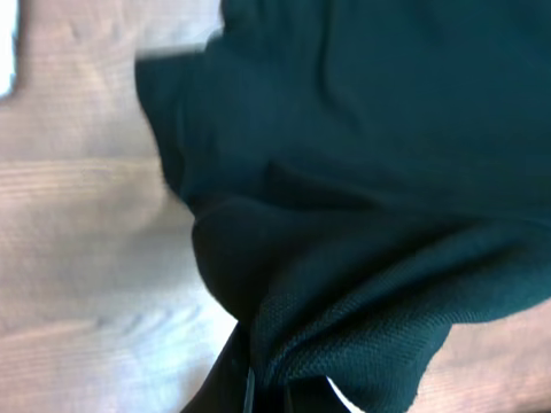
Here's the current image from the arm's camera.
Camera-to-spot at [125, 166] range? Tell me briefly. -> The spot at [125, 166] sits 36.0 centimeters from the camera.
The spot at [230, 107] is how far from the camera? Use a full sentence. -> From the viewpoint of this photo, the spot at [230, 107] is 35.5 centimeters away.
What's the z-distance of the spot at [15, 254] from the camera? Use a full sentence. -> From the lens, the spot at [15, 254] is about 35.4 centimeters away.
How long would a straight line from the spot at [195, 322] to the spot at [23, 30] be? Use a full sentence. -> The direct distance between the spot at [195, 322] and the spot at [23, 30] works out to 32.3 centimeters.
